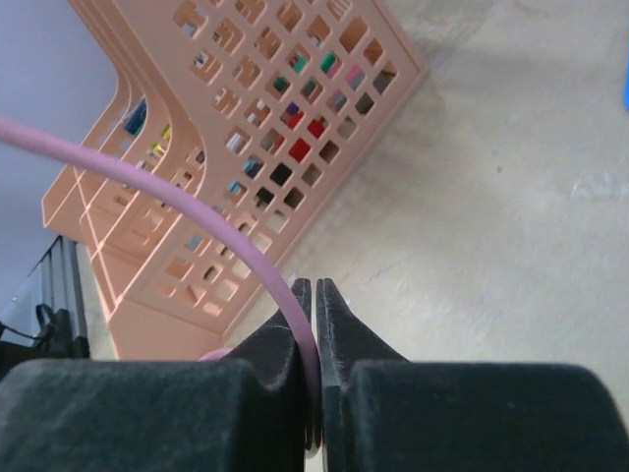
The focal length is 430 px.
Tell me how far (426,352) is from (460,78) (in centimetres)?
18.9

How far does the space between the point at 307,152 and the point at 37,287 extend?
0.551 metres

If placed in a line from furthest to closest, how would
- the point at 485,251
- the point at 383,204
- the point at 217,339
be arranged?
the point at 217,339 > the point at 383,204 > the point at 485,251

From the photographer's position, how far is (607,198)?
19.9cm

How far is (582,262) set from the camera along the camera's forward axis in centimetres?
19.4

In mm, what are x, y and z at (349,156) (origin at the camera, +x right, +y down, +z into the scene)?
(25, -58, 313)

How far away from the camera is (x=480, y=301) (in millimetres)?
216

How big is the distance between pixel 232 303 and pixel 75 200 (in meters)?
0.253

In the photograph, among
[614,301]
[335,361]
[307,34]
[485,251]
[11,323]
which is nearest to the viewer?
[335,361]

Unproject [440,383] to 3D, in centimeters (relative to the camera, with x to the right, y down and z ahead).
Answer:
(1.0, 1.1, 3.3)

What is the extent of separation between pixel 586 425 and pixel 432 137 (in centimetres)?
27.4

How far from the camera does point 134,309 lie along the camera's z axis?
0.894 feet

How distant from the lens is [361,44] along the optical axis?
27.9 cm

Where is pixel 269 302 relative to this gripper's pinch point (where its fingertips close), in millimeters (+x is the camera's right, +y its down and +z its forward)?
(-32, 31, 162)

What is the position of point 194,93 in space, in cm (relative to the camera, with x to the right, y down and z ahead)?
(-6.7, -7.9, 23.8)

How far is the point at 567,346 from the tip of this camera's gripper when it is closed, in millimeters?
119

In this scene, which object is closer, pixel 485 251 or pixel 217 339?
pixel 485 251

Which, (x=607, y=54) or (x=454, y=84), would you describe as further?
(x=454, y=84)

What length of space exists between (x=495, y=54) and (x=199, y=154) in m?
0.226

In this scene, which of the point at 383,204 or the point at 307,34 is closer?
the point at 307,34

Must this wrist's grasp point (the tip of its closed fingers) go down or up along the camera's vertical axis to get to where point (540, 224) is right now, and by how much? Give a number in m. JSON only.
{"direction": "up", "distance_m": 0.023}

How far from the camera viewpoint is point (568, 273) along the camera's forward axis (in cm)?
19.5

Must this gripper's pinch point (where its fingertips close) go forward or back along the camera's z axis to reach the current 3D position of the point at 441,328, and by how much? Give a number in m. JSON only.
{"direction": "forward", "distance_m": 0.073}

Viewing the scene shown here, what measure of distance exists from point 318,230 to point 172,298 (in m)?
0.112

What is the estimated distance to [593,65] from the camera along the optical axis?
0.234 metres

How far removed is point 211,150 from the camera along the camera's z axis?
0.257 m

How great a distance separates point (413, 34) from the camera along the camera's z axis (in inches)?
13.70
